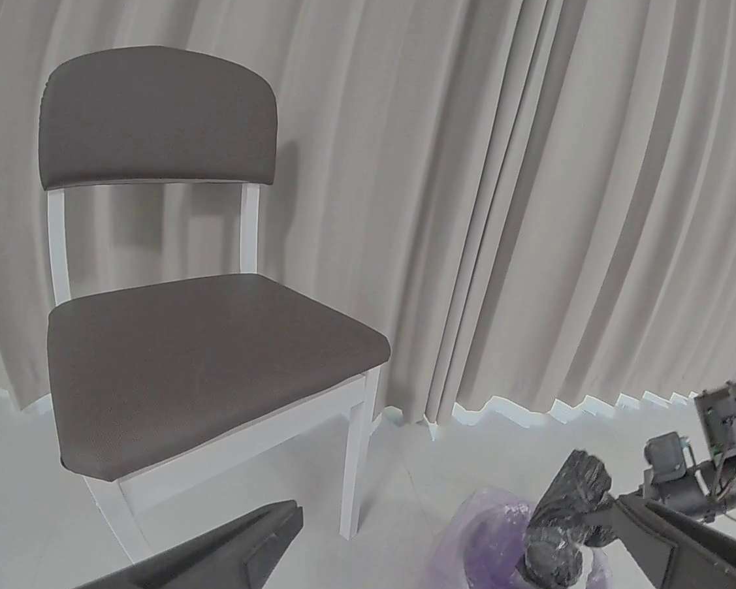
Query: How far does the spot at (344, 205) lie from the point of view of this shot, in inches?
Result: 29.4 inches.
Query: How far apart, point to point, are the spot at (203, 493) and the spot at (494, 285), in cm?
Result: 88.5 centimetres.
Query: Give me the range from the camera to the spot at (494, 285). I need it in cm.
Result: 89.5 centimetres.
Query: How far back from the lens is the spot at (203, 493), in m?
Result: 0.638 metres.
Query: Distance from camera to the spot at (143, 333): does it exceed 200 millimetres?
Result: Yes.
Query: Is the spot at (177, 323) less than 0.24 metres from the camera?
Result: No.
